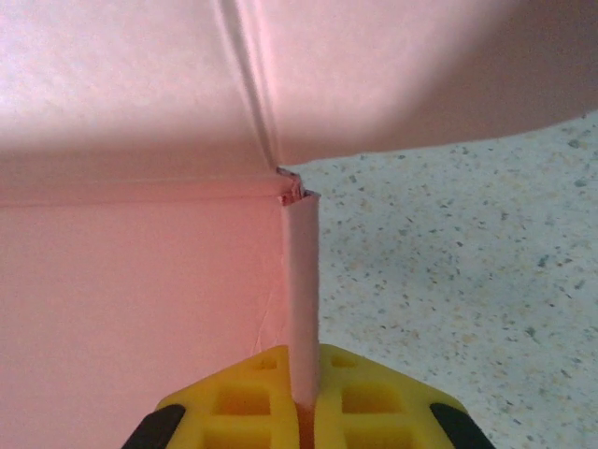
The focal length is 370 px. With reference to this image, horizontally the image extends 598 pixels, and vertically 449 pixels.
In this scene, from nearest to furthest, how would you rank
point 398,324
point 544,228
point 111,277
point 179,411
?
1. point 179,411
2. point 111,277
3. point 544,228
4. point 398,324

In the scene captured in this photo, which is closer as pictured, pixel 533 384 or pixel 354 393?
pixel 354 393

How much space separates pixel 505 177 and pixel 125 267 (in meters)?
0.163

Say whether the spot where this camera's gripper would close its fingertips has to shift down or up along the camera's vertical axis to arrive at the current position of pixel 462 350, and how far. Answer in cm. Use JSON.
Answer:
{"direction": "down", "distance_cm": 2.4}

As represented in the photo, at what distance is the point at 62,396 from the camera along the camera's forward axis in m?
0.119

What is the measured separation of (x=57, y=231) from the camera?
111mm

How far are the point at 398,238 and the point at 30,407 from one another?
167 mm

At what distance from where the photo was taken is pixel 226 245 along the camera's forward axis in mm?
105

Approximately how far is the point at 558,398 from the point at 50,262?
0.205m

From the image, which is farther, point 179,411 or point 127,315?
point 127,315

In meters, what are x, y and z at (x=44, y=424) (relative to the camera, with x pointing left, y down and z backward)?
(0.087, 0.066, -0.123)

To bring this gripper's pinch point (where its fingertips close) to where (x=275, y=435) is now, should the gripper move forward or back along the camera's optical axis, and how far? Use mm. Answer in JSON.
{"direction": "back", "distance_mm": 37}

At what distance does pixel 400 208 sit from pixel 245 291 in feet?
0.368

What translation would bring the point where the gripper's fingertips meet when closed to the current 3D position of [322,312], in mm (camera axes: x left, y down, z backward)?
(-11, 14, -117)

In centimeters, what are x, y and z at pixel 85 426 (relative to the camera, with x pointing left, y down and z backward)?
(7.2, 6.6, -12.2)

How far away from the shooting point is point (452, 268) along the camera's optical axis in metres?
0.178

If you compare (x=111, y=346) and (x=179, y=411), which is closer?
(x=179, y=411)

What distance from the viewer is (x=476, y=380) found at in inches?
6.79

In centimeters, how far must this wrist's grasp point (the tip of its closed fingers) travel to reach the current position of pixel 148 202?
6.3

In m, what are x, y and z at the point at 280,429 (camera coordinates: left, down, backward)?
(0.003, 0.031, -0.057)

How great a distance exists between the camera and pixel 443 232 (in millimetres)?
181

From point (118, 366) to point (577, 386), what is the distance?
0.598 ft

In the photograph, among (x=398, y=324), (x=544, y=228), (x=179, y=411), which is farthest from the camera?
(x=398, y=324)

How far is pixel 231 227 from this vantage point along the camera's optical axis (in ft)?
0.341

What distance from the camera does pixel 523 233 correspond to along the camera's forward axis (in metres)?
0.165

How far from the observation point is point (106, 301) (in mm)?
112

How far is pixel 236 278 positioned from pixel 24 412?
0.298 ft
